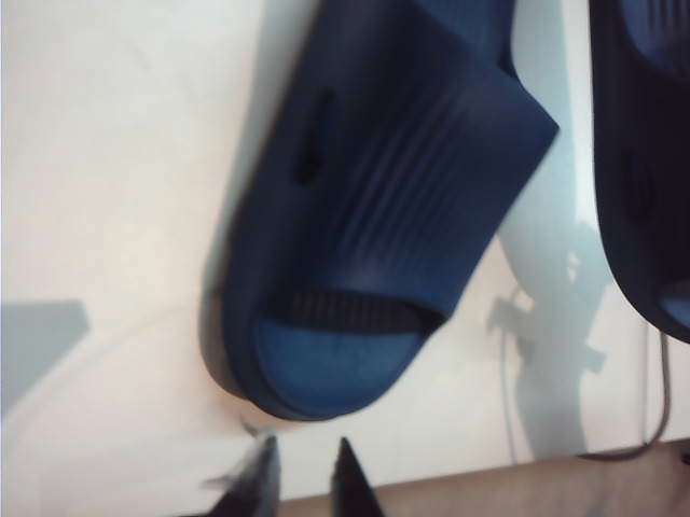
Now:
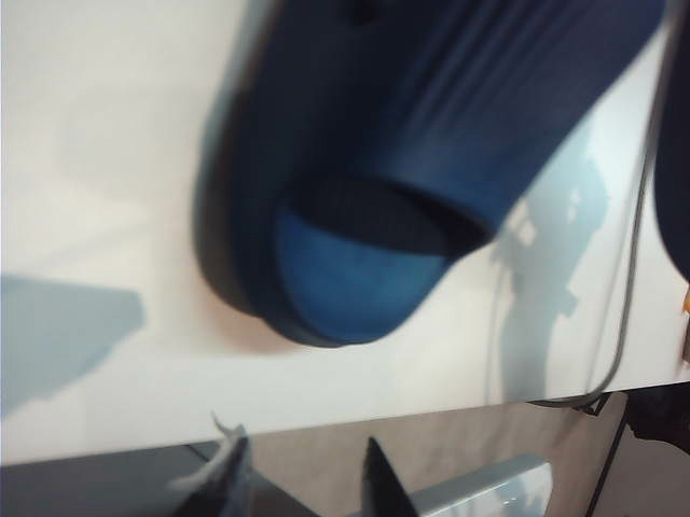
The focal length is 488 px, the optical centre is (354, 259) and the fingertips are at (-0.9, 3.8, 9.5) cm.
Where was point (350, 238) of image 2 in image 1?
[326, 330]
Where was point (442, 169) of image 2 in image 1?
[375, 276]
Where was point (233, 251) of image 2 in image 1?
[225, 352]
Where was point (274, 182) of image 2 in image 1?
[250, 300]
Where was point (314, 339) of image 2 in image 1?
[297, 416]
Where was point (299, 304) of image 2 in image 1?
[279, 389]
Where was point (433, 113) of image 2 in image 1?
[356, 240]
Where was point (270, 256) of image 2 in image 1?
[251, 354]
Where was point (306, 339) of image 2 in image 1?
[290, 416]
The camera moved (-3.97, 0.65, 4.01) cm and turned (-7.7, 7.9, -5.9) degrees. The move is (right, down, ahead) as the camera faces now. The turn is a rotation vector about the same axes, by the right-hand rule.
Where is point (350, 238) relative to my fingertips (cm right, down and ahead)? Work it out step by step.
In image 1: (326, 330)
Lens distortion: small
Corrected for the turn = (326, 330) rotated by (7.7, -7.9, 5.9) degrees = (254, 258)
Shift in x = 254 - 350 = -96 px
Pixels from centre = 254 - 354 = -100 px
Depth = (focal length · move right - pixels from centre · move ahead) / shift = (488 · (-3.97) - (-100) · 4.01) / (-96) = (-1937.36 - (-401)) / (-96) = -1536.36 / (-96) = 16.0 cm
Right of the camera = (x - centre x) · depth / focal length = (350 - 354) · 16.0 / 488 = -0.1 cm
Down from the camera = (y - centre y) · depth / focal length = (238 - 259) · 16.0 / 488 = -0.7 cm
From the fingertips = (right, down, depth) - fingertips = (-0.1, -0.7, 16.0) - (-0.9, 3.8, 9.5) = (0.8, -4.5, 6.5) cm
Between the fingers? no
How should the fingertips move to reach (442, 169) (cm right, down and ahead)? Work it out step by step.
In image 1: (375, 276)
Lens distortion: small
Corrected for the turn = (375, 276) rotated by (7.7, -7.9, 5.9) degrees = (309, 209)
Shift in x = 309 - 442 = -133 px
Pixels from centre = 309 - 354 = -45 px
Depth = (focal length · move right - pixels from centre · move ahead) / shift = (488 · (-3.97) - (-45) · 4.01) / (-133) = (-1937.36 - (-180.45)) / (-133) = -1756.91 / (-133) = 13.2 cm
Right of the camera = (x - centre x) · depth / focal length = (442 - 354) · 13.2 / 488 = 2.4 cm
Down from the camera = (y - centre y) · depth / focal length = (169 - 259) · 13.2 / 488 = -2.4 cm
From the fingertips = (right, down, depth) - fingertips = (2.4, -2.4, 13.2) - (-0.9, 3.8, 9.5) = (3.3, -6.2, 3.7) cm
Between the fingers? no
